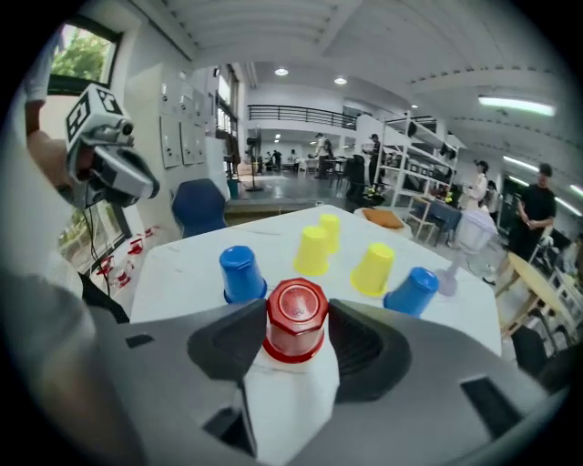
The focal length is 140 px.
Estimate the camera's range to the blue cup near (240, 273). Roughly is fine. About 165 mm.
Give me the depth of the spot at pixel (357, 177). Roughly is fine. About 2188 mm.
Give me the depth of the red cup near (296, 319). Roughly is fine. About 88 mm.
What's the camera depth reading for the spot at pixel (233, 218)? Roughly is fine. About 1972 mm.
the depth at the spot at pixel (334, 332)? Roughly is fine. About 78 mm.
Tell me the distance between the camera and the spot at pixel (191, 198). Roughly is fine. About 969 mm.
